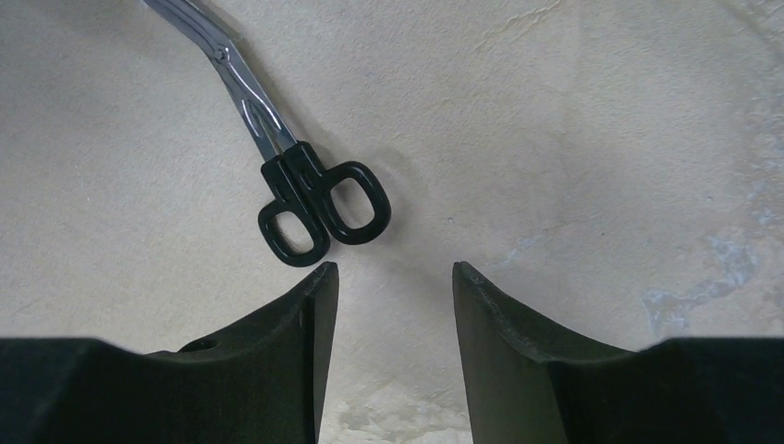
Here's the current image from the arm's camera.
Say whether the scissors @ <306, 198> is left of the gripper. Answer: Yes.
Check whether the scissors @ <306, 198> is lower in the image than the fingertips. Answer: No.
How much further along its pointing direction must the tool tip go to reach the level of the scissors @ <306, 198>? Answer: Roughly 38 millimetres ahead of the tips.
